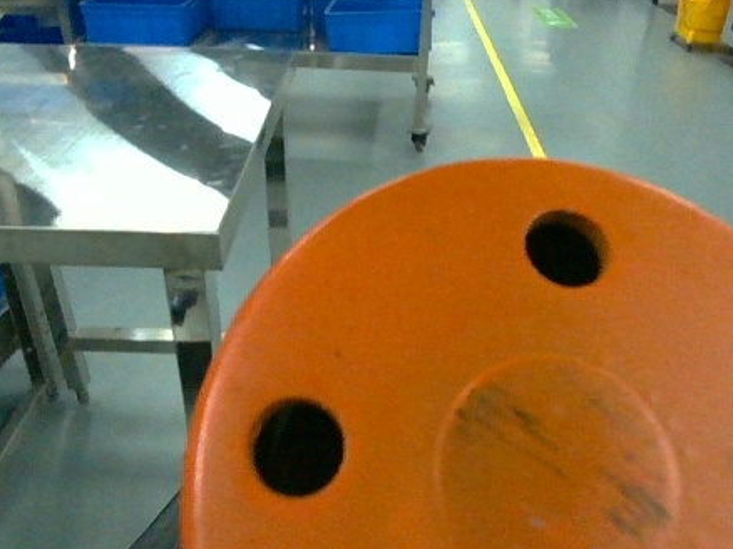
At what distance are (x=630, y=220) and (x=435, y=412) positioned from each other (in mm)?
33

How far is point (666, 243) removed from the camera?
0.255ft

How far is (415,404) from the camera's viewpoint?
7.1cm

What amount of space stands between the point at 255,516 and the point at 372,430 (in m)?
0.014

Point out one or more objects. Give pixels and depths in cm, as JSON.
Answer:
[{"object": "orange cap", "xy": [546, 436], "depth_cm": 6.9}]

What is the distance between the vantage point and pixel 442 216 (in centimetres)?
8.1

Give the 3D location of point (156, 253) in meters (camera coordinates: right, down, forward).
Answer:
(-0.184, -0.018, 0.587)

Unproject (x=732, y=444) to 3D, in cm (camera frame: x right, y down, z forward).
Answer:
(3.6, 1.7, 6.8)

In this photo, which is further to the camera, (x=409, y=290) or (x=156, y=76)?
(x=156, y=76)

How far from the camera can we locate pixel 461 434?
0.070m

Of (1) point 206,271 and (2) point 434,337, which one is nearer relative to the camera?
(2) point 434,337

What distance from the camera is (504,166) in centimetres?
8.3

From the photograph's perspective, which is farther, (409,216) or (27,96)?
(27,96)

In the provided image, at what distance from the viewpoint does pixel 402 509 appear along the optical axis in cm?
6.8

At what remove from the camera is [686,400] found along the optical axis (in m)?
0.070

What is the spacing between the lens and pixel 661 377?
0.071 meters

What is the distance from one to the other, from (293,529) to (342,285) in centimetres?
2.6
